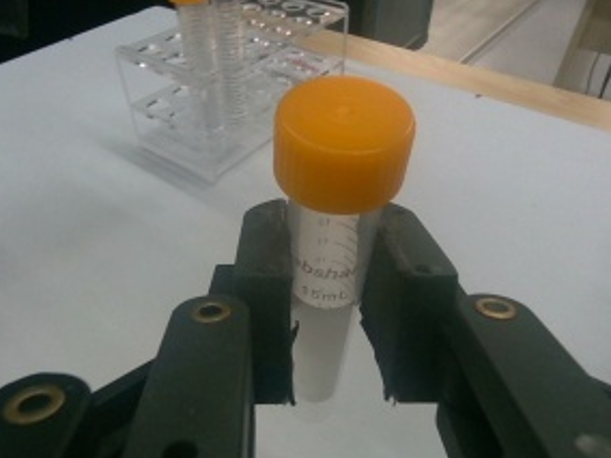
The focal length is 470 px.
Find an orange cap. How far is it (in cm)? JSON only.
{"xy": [345, 123], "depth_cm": 5.9}
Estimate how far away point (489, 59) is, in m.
2.034
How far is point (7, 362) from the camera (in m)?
0.218
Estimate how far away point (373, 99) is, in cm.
6.2
